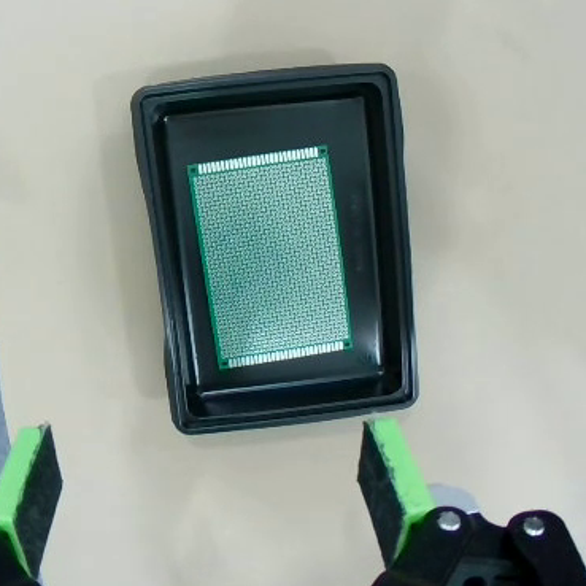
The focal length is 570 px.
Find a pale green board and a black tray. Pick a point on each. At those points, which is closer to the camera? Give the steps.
Pale green board: at (267, 259), depth ≈ 32.4 cm
Black tray: at (162, 269), depth ≈ 29.4 cm
Depths: 29.4 < 32.4
Closer: black tray
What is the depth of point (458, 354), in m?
0.333
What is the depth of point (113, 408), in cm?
34.0
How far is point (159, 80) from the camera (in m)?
0.313
